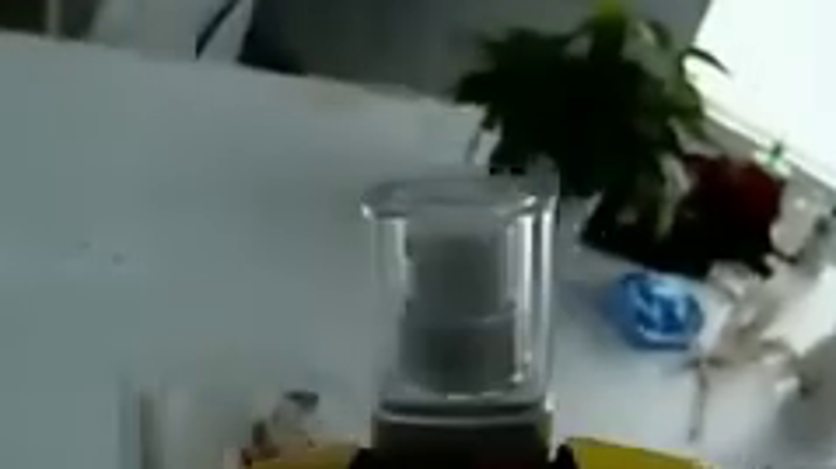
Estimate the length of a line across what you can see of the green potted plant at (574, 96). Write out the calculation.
Physical span ≈ 33.9 cm
Opposite edges: (486, 35), (687, 175)
Span in the image = √((687 − 486)² + (175 − 35)²) = 245 px
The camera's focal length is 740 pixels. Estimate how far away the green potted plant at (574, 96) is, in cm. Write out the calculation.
Distance from the camera = focal length × physical span ÷ span in the image = 740 × 33.9 ÷ 245 = 102.4 cm
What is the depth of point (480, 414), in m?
0.095
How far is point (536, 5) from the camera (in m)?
2.732
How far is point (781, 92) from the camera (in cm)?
217.2
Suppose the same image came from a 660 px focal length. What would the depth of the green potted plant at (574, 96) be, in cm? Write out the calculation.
Distance from the camera = focal length × physical span ÷ span in the image = 660 × 33.9 ÷ 245 = 91.3 cm
